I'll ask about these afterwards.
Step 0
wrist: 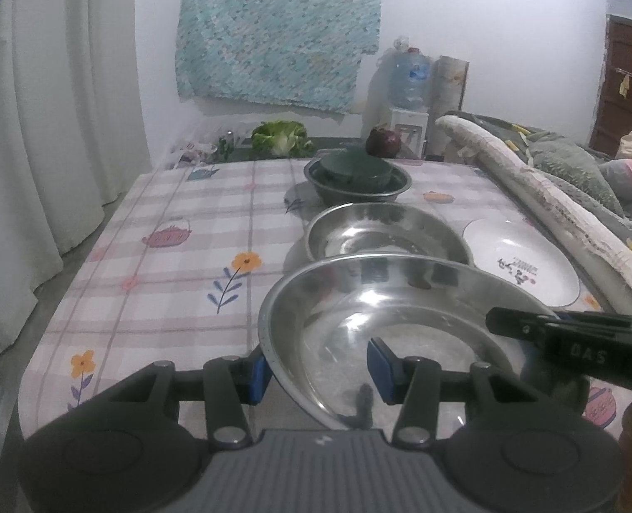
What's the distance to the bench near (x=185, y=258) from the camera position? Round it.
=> About 14 inches.
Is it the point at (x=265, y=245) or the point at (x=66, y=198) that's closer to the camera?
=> Closer: the point at (x=265, y=245)
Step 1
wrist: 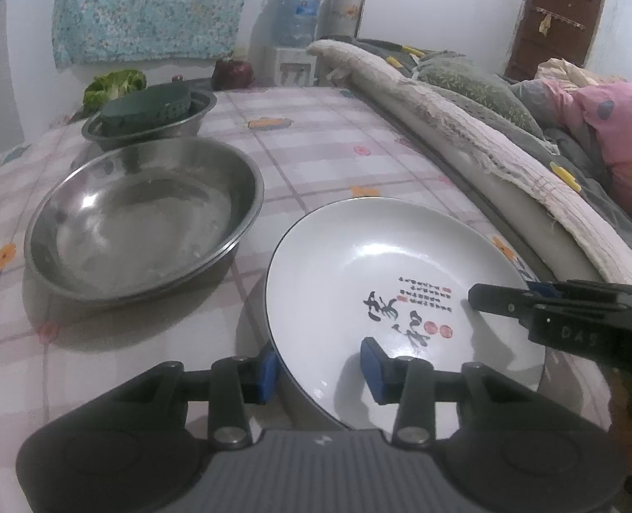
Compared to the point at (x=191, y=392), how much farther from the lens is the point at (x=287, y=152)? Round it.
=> I'd say 10 inches.
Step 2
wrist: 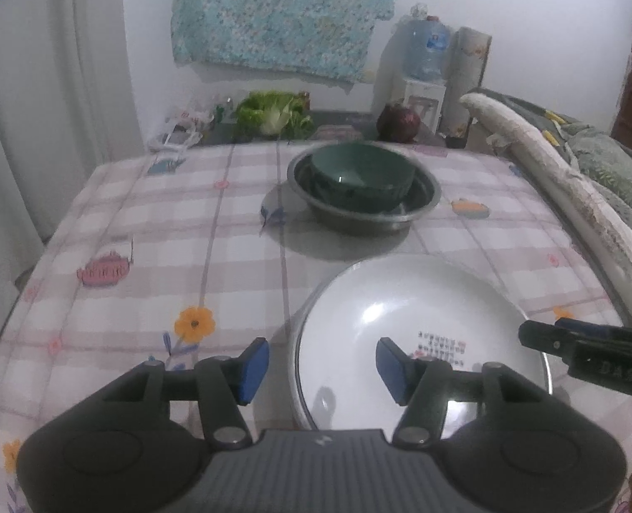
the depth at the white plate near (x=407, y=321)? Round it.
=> The white plate near (x=407, y=321) sits about 9 inches away.
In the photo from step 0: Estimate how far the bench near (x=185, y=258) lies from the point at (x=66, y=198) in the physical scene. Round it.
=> Around 49 inches, point to point.
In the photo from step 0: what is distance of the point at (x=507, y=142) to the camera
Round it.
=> Its depth is about 29 inches.
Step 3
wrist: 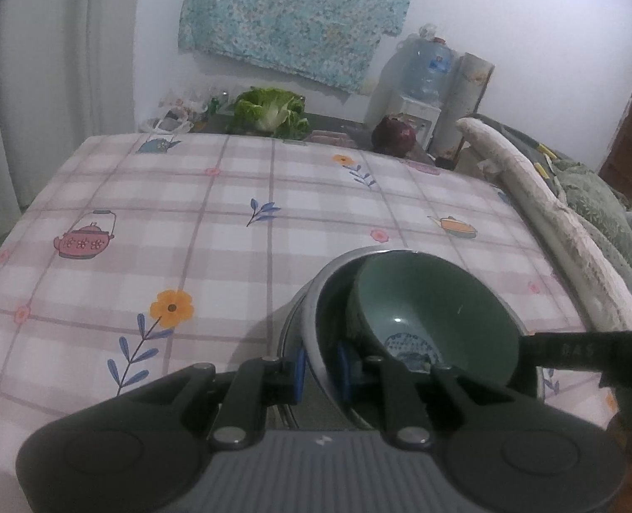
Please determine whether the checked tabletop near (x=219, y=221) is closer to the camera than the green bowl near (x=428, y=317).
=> No
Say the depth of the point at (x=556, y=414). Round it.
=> That's 2 inches.
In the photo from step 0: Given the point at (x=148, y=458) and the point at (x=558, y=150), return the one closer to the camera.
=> The point at (x=148, y=458) is nearer the lens.
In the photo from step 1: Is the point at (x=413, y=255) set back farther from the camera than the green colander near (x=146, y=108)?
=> No
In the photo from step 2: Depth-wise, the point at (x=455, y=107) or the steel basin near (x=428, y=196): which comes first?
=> The steel basin near (x=428, y=196) is closer to the camera.
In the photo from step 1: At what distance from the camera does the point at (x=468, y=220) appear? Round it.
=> Looks like 12 inches.
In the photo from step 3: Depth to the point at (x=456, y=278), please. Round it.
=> 8 inches from the camera.
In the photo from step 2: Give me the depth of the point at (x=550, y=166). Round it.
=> 18 inches from the camera.
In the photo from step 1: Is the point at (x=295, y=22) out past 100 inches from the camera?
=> No
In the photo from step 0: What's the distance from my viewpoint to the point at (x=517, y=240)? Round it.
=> I'd say 16 inches.
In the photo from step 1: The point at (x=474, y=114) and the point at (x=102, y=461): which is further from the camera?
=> Looks like the point at (x=474, y=114).
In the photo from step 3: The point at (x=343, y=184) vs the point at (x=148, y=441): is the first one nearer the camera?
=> No
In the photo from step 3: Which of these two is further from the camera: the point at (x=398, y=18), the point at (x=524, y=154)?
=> The farther one is the point at (x=398, y=18).
